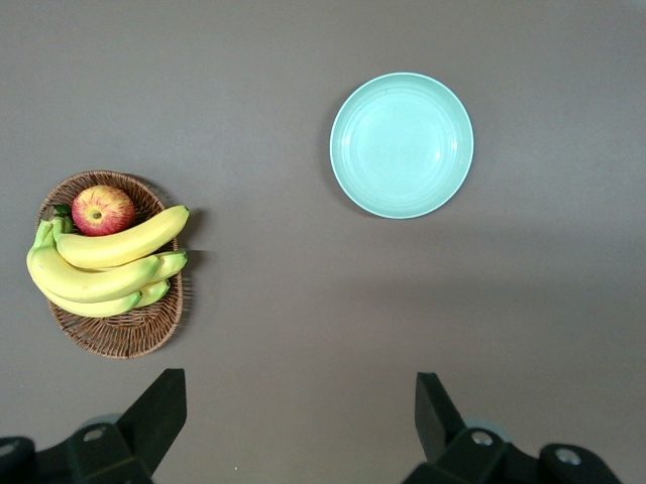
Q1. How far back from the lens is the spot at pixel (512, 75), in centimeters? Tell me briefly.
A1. The distance from the camera to the spot at pixel (512, 75) is 54.7 cm.

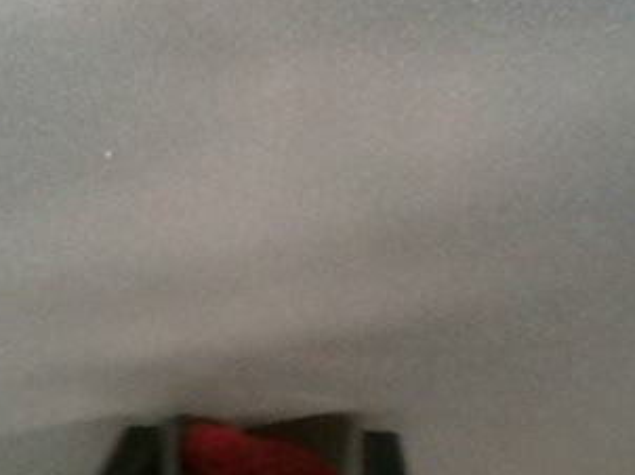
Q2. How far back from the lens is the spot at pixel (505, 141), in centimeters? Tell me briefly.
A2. The distance from the camera to the spot at pixel (505, 141) is 14.7 cm.

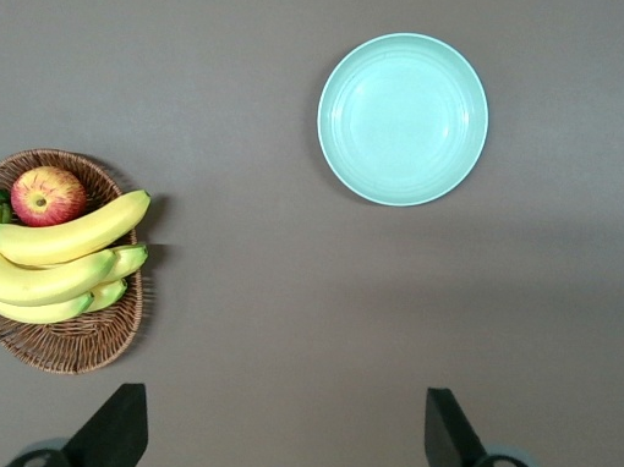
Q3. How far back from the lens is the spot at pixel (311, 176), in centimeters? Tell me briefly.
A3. The distance from the camera to the spot at pixel (311, 176) is 58.6 cm.

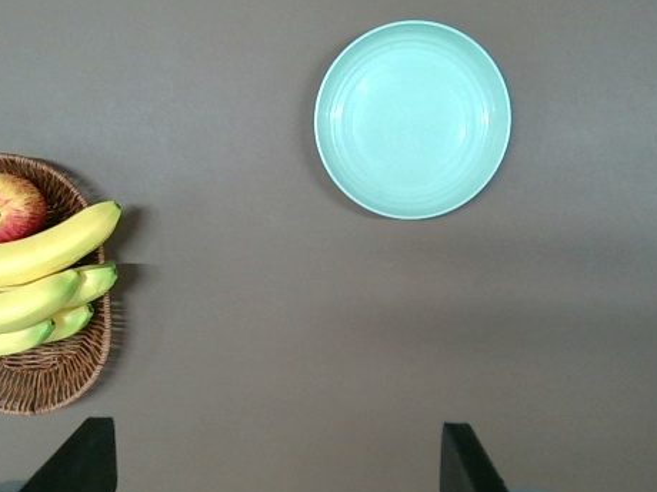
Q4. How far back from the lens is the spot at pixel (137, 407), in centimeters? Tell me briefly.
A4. The distance from the camera to the spot at pixel (137, 407) is 61.8 cm.

